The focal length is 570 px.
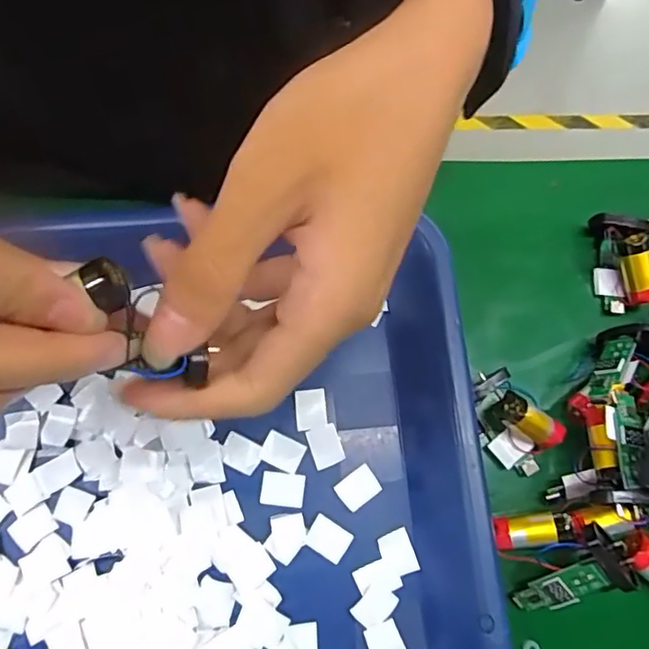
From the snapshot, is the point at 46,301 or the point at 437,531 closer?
the point at 46,301

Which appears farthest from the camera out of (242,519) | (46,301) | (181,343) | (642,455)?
(242,519)

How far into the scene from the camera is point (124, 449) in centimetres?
27.3

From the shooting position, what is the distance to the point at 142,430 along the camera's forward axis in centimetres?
27.4

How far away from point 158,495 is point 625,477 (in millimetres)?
210

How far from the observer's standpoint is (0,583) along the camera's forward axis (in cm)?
25.8

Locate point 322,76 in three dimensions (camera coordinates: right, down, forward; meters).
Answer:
(-0.001, -0.071, 0.167)

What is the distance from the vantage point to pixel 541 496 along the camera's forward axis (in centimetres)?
27.8

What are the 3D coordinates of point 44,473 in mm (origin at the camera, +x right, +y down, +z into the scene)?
(-133, 71, 271)

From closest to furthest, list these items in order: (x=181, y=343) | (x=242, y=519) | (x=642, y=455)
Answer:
(x=181, y=343) → (x=642, y=455) → (x=242, y=519)

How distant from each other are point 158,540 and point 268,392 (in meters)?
0.13

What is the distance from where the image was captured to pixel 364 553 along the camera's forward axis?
267 mm

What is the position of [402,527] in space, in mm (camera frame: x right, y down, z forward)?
(38, 98, 271)

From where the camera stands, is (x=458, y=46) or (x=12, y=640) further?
(x=12, y=640)

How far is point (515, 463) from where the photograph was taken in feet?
0.92

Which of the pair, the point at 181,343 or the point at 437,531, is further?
the point at 437,531

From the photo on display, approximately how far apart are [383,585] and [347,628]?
25mm

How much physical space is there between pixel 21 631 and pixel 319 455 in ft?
0.51

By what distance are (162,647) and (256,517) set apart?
68 millimetres

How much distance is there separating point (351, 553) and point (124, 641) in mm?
107

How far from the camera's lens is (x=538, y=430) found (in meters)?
0.27

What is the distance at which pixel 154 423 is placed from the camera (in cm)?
27.4

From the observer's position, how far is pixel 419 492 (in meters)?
0.27
